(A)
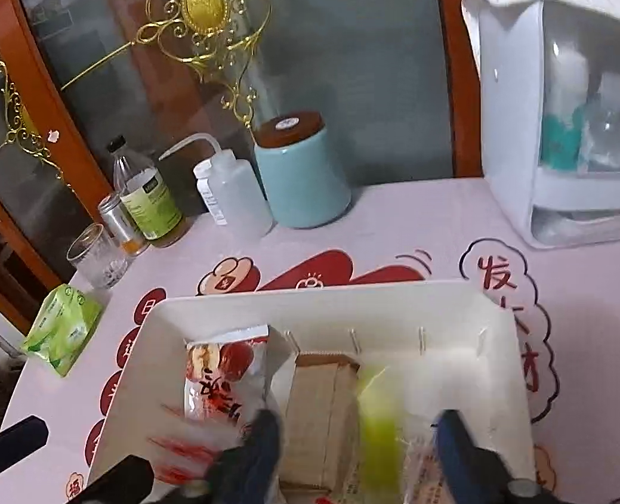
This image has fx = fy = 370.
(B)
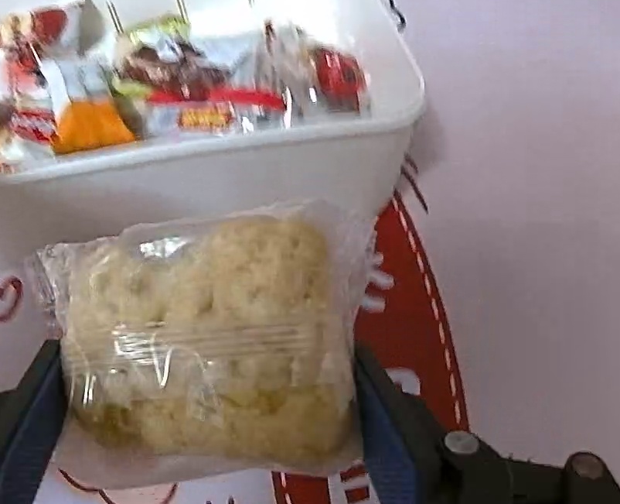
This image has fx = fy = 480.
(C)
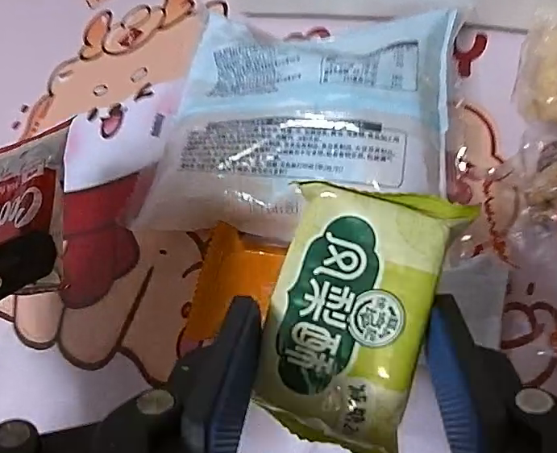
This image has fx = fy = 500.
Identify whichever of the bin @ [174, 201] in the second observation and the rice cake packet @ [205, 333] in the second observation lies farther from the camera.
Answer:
the bin
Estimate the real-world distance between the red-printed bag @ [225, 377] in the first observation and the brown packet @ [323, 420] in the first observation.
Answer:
Close to 0.089 metres.
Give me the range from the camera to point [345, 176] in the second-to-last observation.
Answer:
Point [345, 176] in the second-to-last observation sits about 0.209 metres away.
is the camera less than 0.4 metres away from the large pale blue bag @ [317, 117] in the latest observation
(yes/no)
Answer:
Yes.
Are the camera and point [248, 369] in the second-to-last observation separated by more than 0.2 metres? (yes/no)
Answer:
No.
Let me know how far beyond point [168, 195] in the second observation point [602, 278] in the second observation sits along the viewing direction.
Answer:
Looks like 0.033 metres.
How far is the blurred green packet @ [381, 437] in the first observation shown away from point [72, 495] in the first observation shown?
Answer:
It's about 0.360 metres.
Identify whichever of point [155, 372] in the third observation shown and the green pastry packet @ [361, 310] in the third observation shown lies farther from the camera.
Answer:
That would be point [155, 372] in the third observation shown.
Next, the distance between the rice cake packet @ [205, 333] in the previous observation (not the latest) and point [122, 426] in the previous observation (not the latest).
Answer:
Close to 0.028 metres.
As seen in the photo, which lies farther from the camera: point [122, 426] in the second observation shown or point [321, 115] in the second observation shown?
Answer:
The farther one is point [321, 115] in the second observation shown.
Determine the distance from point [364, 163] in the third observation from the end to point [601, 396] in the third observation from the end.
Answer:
About 0.448 metres.
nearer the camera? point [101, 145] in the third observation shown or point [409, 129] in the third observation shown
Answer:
Point [409, 129] in the third observation shown is nearer.
